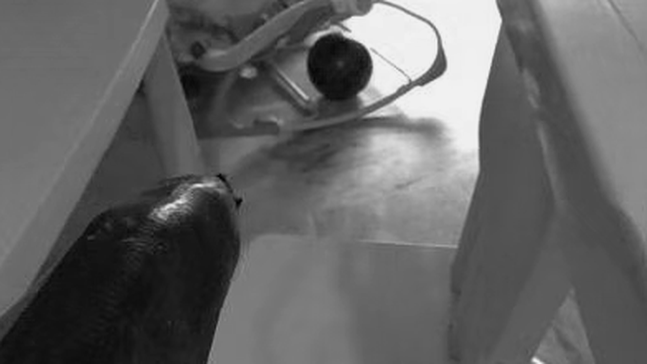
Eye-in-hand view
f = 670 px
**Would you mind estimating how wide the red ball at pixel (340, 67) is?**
0.15m

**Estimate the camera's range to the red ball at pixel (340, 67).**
1.45m

